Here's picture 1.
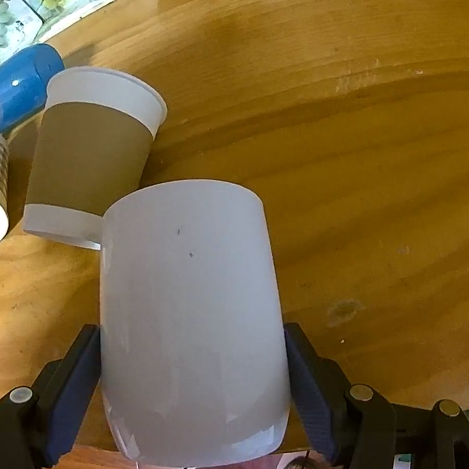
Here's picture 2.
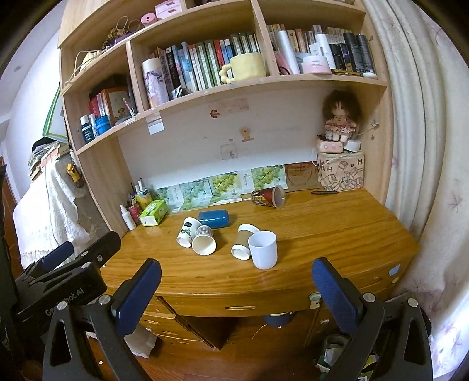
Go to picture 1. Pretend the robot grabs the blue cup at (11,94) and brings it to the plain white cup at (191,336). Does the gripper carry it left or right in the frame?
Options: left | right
right
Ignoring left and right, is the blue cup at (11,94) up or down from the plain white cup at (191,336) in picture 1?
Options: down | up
up
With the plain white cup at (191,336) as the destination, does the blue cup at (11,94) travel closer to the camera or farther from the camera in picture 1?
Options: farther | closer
closer
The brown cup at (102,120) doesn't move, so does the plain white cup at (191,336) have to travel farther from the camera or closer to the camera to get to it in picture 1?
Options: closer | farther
farther
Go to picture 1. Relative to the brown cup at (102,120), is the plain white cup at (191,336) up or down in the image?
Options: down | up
down
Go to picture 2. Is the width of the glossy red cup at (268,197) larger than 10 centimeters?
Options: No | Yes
No
